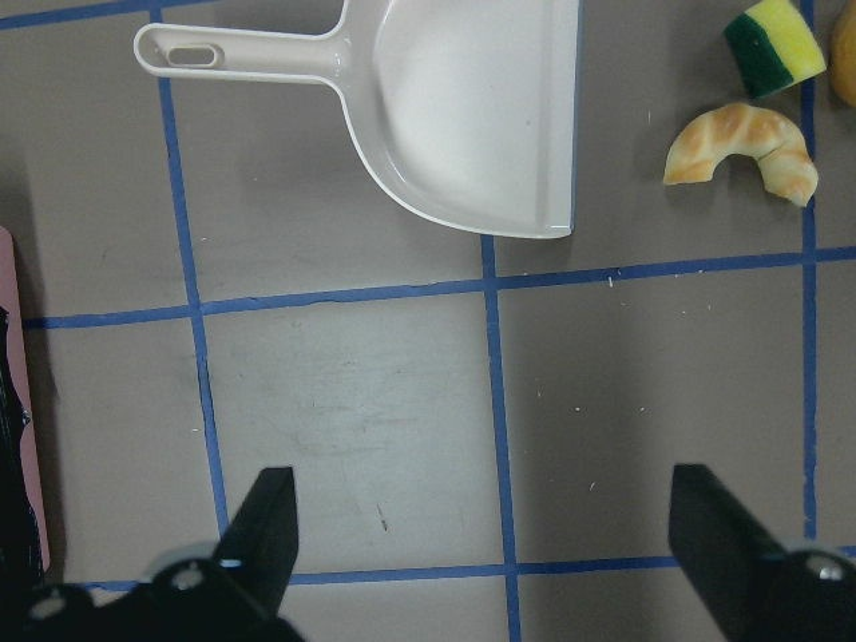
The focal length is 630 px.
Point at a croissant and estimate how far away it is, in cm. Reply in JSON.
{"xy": [738, 127], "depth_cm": 43.2}
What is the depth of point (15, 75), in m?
0.486
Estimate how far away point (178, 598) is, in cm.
9.0
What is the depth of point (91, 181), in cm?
49.4
